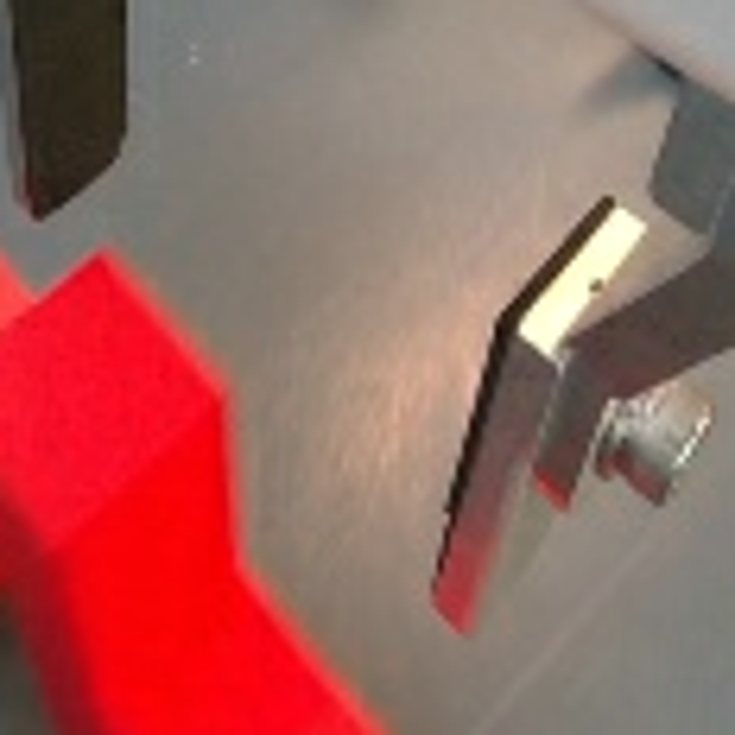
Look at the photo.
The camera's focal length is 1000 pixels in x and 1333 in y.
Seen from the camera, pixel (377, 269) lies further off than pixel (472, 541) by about 157 millimeters.
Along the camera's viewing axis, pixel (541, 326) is 115 millimeters out.
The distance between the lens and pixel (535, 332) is 115 millimeters.
